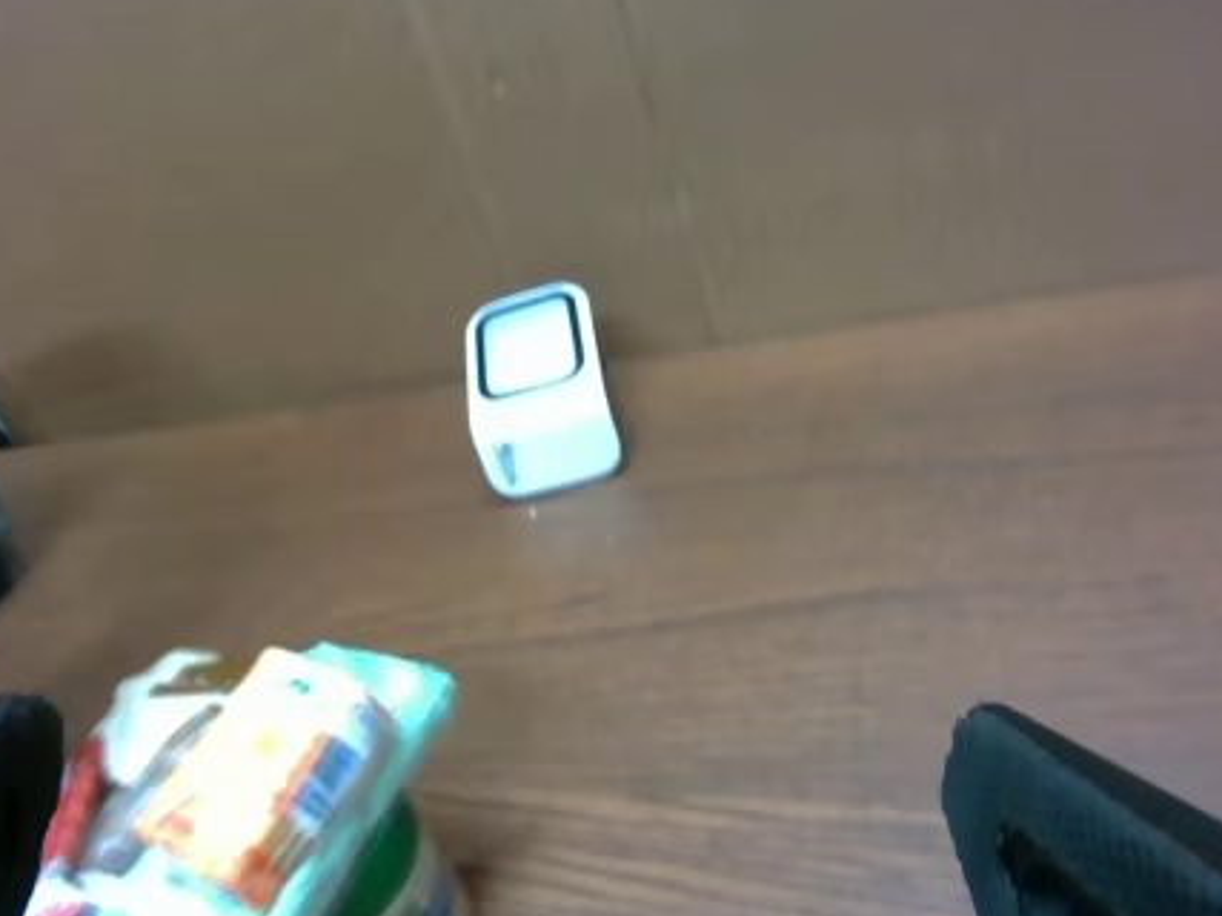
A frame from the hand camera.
How wide must the gripper open to fit around the small white boxy scanner?
[a] 4 inches [b] 7 inches [c] 13 inches [d] 26 inches
Answer: [a] 4 inches
Quick one: depth of the small white boxy scanner?
[a] 23 inches [b] 43 inches
Answer: [a] 23 inches
